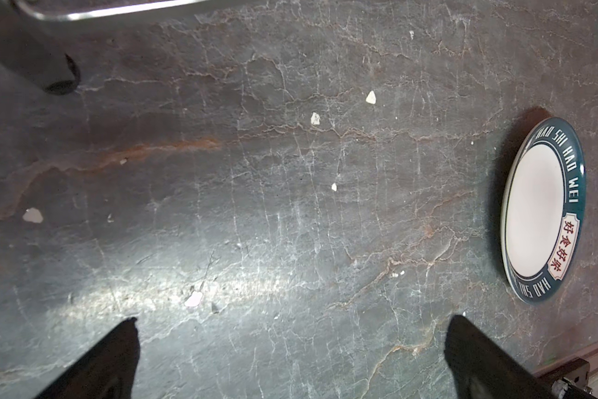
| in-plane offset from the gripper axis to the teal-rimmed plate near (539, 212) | right: 272 mm, down: 115 mm |
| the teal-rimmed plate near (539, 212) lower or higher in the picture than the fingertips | higher |
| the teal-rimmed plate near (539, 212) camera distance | 340 mm |
